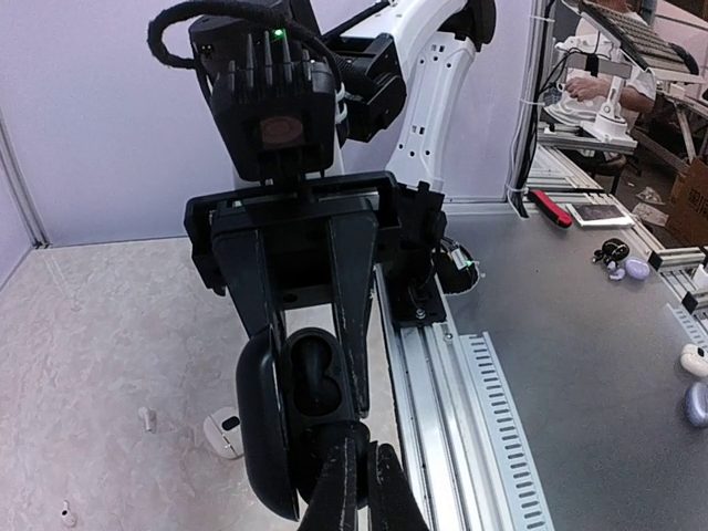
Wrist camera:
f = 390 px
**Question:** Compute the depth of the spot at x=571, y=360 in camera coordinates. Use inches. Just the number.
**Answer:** 16.8

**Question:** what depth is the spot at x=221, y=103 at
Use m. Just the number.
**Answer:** 0.096

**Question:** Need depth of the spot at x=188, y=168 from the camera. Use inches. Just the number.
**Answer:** 25.6

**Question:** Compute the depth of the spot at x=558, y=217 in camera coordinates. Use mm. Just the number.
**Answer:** 650

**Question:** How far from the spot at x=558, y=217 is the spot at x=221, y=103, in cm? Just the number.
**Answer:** 69.1

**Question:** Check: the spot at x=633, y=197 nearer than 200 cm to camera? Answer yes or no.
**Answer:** No.

